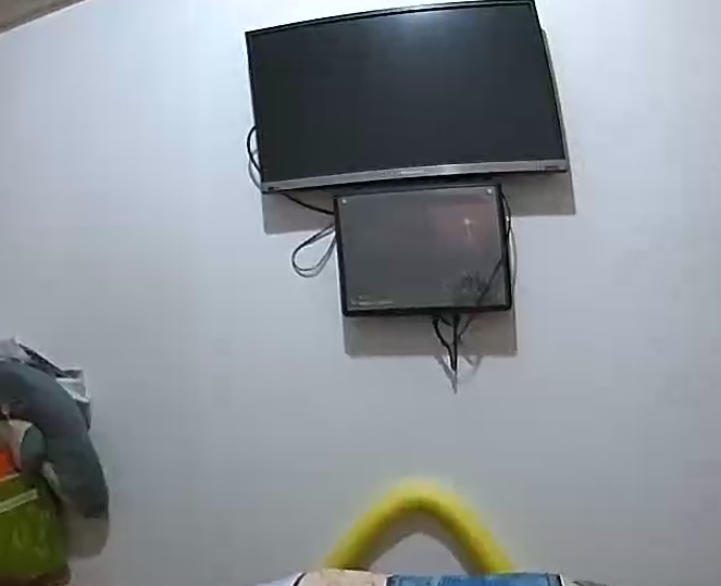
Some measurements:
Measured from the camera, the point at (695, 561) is 1.46 m away.
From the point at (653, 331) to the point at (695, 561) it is 0.58 m.
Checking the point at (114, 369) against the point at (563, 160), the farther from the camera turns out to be the point at (114, 369).
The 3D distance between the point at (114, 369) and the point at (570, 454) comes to 1.21 m.
